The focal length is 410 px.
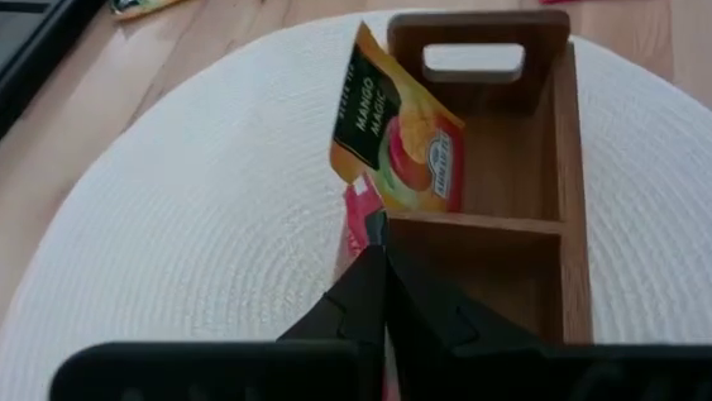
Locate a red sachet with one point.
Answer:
[357,219]

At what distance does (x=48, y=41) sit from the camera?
30.2 cm

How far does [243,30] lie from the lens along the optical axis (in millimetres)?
284

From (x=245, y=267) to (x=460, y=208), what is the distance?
4.13 inches

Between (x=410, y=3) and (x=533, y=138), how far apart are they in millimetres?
133

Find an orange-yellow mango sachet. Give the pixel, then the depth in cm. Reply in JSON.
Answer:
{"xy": [400, 139], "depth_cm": 15.7}

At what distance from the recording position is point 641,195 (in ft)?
0.590

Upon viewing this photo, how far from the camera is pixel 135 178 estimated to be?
0.778 feet

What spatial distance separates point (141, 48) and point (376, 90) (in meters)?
0.231

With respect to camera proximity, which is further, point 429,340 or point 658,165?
point 658,165

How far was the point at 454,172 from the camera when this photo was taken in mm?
179

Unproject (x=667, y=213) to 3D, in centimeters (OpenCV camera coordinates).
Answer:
(13.2, 0.5, 17.5)

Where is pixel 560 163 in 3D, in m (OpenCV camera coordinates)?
(0.070, -0.013, 0.141)

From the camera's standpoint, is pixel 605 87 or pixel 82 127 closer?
pixel 605 87

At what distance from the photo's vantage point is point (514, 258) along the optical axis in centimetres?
14.9

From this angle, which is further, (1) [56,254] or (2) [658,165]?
(1) [56,254]

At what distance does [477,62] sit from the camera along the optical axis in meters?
0.229

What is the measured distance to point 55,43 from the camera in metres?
0.306

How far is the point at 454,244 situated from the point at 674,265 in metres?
0.096
